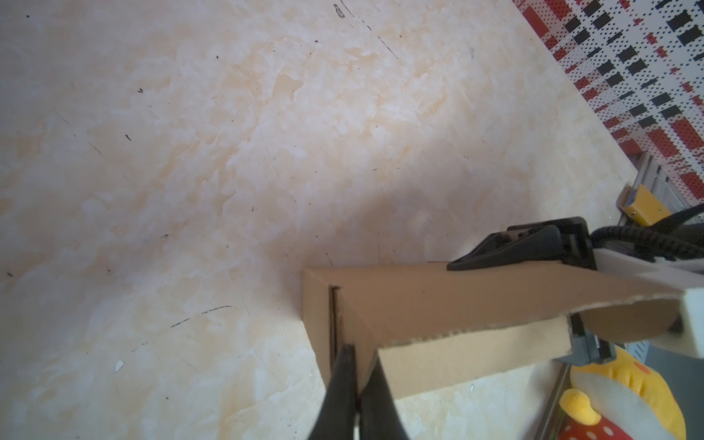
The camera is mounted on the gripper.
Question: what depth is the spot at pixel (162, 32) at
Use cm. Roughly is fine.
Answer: I'd say 26 centimeters.

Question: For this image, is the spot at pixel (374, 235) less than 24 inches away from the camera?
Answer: Yes.

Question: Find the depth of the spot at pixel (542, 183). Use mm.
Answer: 411 millimeters, roughly.

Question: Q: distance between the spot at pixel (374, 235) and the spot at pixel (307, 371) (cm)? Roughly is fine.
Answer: Roughly 15 centimeters.

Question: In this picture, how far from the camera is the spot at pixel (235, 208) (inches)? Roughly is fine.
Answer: Depth: 10 inches.

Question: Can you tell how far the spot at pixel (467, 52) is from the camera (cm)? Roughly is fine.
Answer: Estimated at 42 centimeters.

